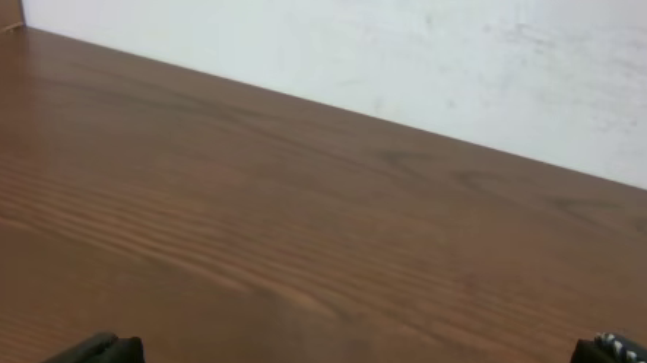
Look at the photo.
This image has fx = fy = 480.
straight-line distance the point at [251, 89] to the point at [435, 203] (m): 0.289
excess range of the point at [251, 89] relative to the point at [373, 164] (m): 0.112
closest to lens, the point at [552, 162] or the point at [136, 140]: point at [136, 140]
